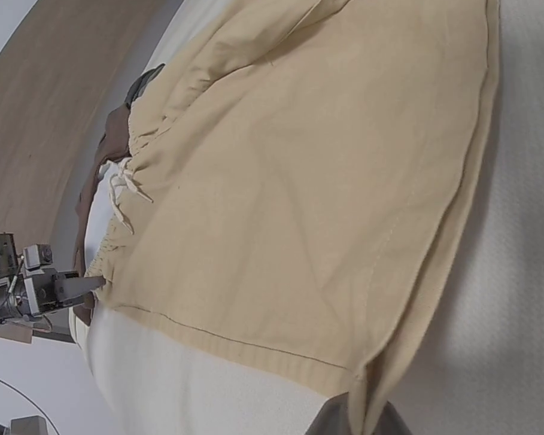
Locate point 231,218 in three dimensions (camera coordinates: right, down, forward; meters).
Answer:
(-0.025, 0.000, 0.200)

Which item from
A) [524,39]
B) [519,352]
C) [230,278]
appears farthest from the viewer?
[230,278]

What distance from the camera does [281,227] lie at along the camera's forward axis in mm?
160

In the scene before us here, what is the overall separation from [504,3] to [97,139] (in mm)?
1113

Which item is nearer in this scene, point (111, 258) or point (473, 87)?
point (473, 87)

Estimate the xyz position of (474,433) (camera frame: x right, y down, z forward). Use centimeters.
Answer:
(5.9, 6.8, 6.9)

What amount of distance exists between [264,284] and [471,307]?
10.1 centimetres

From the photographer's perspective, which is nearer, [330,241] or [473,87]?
[473,87]

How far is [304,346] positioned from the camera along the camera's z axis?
0.123 metres

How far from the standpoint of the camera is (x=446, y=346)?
86 millimetres

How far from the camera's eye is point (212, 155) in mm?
240

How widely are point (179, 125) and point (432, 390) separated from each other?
0.302 m

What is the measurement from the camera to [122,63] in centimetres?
103.7

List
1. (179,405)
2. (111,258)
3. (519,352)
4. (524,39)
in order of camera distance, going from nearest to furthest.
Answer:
(519,352), (524,39), (179,405), (111,258)

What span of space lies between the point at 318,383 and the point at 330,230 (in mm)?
64

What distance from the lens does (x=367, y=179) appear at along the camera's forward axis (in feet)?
0.403

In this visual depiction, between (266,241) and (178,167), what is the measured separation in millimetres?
167

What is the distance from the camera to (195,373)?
8.10 inches

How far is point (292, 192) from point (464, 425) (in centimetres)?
12.6

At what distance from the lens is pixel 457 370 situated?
80 millimetres

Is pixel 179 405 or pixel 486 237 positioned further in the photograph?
pixel 179 405

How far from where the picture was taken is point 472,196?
0.086m

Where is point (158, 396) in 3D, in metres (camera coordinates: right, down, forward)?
(-0.105, 0.150, 0.247)
